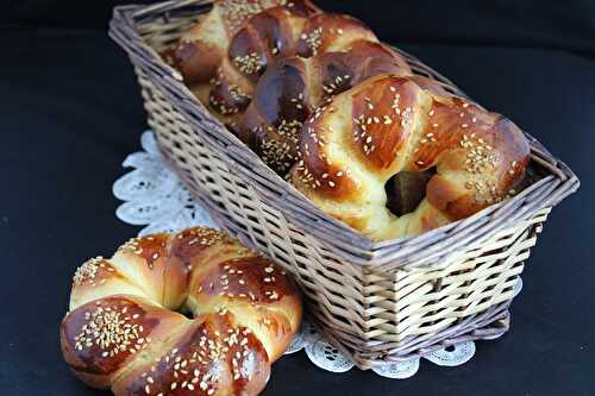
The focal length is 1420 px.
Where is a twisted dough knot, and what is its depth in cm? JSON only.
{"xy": [173, 341], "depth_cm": 59.7}
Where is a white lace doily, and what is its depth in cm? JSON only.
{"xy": [181, 209], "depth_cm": 72.6}
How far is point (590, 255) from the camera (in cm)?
69.3
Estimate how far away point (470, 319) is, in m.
0.640
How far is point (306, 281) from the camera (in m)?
0.638
